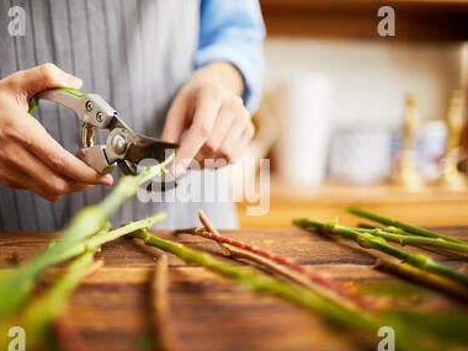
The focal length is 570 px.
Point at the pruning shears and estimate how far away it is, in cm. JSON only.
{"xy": [116, 129], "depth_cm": 63.6}
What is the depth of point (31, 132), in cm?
64.7
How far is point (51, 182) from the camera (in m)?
0.674
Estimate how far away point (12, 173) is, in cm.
69.4
